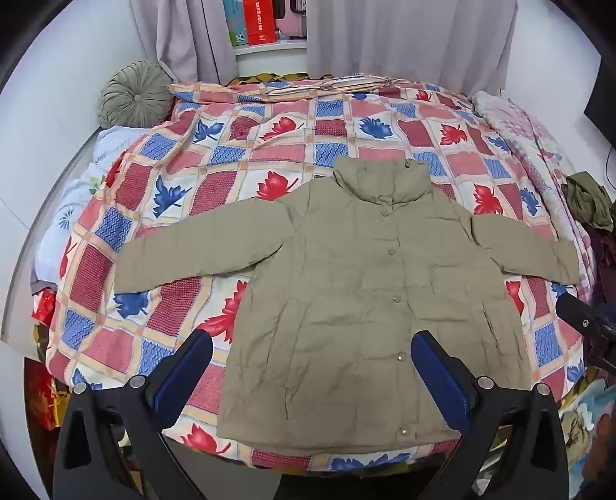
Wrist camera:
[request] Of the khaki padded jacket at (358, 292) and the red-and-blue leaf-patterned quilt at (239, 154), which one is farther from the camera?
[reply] the red-and-blue leaf-patterned quilt
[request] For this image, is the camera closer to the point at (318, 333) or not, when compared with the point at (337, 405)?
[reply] no
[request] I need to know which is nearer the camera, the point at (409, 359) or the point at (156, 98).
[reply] the point at (409, 359)
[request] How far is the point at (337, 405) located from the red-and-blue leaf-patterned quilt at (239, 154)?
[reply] about 64.3 cm
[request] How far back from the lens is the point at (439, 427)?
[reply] about 26.3 cm
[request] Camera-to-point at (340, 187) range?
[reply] about 52.8 cm
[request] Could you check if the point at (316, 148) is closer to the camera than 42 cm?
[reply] no
